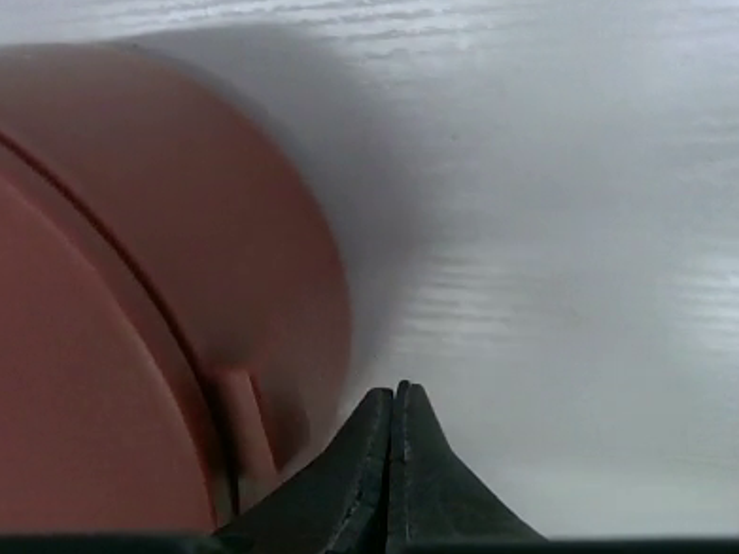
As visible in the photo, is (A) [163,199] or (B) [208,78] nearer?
(A) [163,199]

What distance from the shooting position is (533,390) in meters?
0.21

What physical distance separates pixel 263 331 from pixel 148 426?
0.03 m

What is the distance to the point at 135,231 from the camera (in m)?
0.13

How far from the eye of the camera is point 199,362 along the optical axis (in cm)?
12.7

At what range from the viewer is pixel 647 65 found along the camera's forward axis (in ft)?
0.57

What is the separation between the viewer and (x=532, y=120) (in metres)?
0.18

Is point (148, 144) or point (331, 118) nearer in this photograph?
point (148, 144)

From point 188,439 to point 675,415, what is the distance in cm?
13.7

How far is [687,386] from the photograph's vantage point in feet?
0.64

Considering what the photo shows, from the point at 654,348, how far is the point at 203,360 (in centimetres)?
12.4

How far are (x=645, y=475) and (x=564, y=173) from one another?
0.300ft

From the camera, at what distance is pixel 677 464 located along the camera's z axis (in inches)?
8.05

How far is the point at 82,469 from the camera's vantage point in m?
0.14

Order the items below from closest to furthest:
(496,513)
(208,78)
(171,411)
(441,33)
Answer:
(496,513), (171,411), (441,33), (208,78)

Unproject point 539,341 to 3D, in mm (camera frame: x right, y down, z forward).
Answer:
(47, 18, 203)

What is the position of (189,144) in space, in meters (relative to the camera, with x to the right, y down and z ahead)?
(-0.038, -0.028, 0.165)

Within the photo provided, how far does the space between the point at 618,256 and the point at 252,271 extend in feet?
0.31

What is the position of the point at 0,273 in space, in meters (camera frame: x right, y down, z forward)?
(-0.060, 0.000, 0.126)

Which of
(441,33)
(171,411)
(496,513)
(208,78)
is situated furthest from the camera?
(208,78)

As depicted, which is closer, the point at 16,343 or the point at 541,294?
the point at 16,343

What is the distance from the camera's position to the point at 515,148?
18.8 cm

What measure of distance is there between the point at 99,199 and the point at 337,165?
86 millimetres
